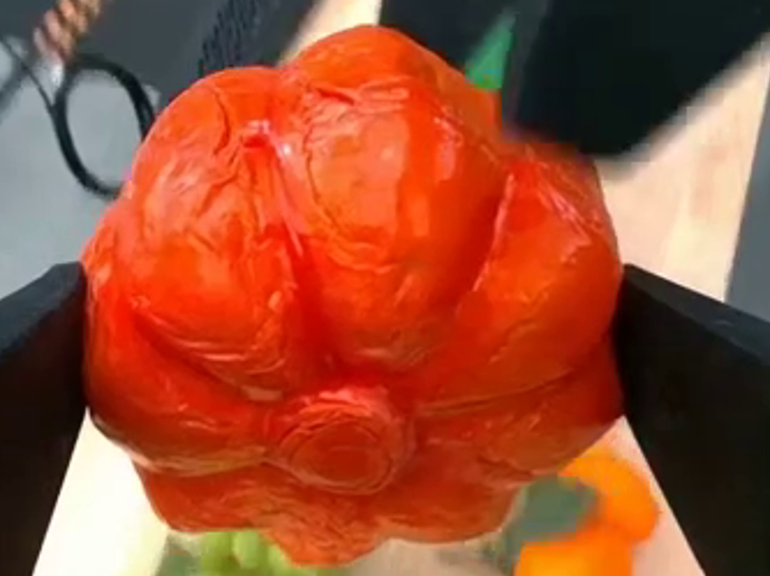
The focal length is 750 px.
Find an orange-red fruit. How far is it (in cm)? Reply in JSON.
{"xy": [354, 260], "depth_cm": 7.8}
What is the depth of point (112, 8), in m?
1.860
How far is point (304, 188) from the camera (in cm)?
7.9
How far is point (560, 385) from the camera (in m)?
0.090
